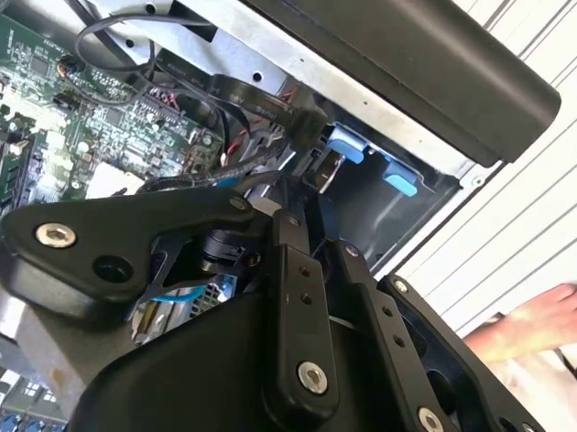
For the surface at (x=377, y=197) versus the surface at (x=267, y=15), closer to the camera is the surface at (x=267, y=15).
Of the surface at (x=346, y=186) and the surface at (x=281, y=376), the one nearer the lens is the surface at (x=281, y=376).
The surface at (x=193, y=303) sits 0.264 meters from the camera.
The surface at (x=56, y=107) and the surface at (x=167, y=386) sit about 0.303 meters from each other.
